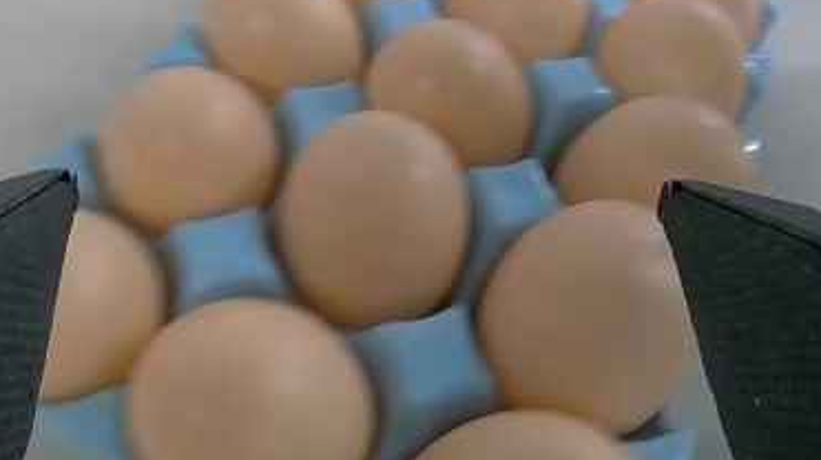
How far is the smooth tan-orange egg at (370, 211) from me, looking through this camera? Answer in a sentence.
The smooth tan-orange egg at (370, 211) appears at a camera distance of 178 millimetres.
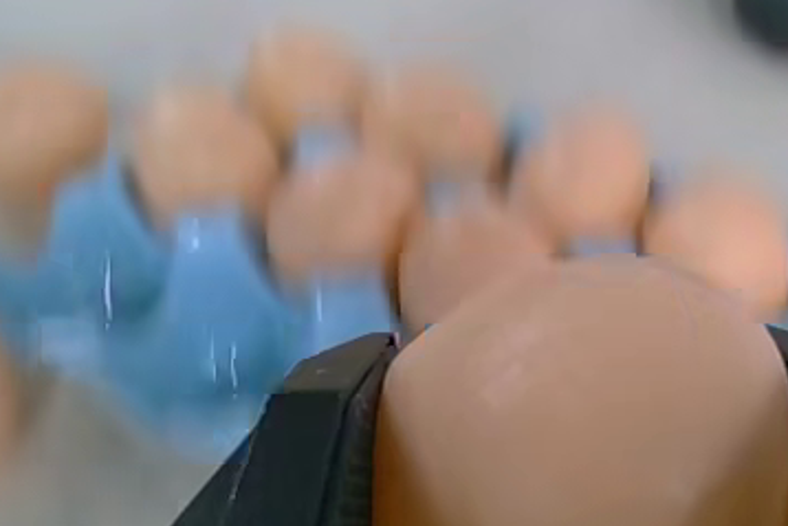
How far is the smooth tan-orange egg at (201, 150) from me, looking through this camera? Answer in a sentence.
The smooth tan-orange egg at (201, 150) appears at a camera distance of 241 millimetres.
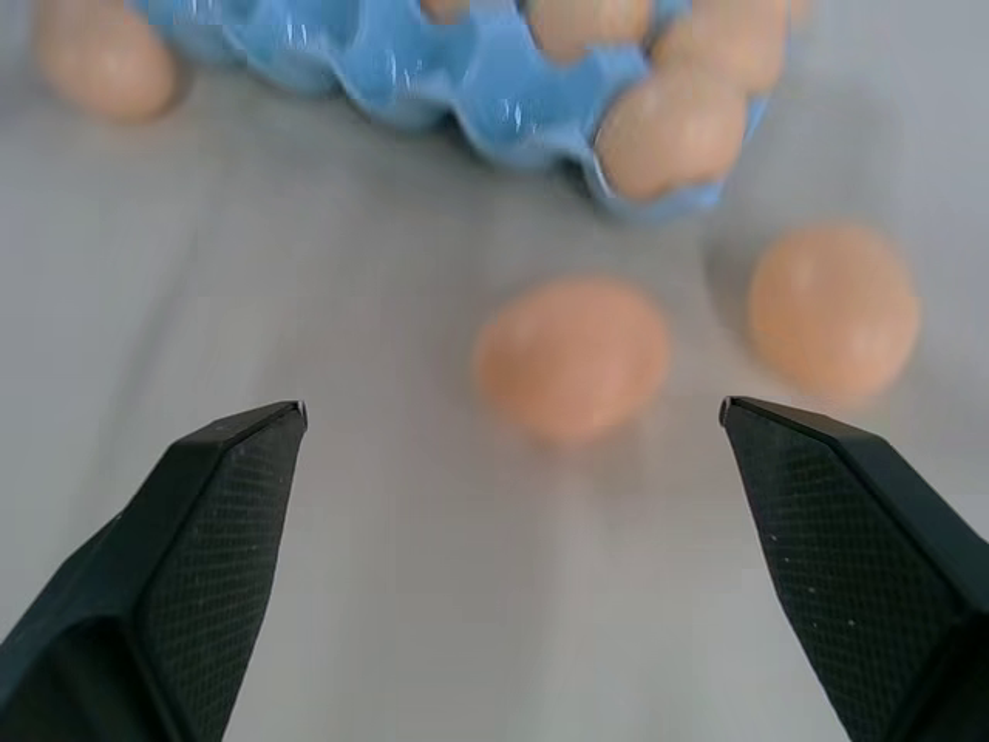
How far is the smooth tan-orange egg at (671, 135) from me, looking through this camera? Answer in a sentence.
The smooth tan-orange egg at (671, 135) appears at a camera distance of 181 millimetres.
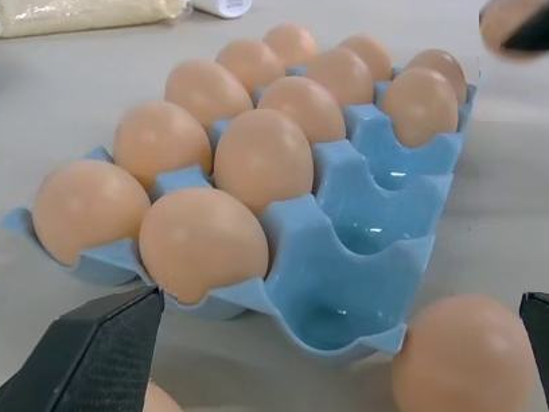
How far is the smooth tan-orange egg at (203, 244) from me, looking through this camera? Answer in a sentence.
The smooth tan-orange egg at (203, 244) appears at a camera distance of 167 millimetres.
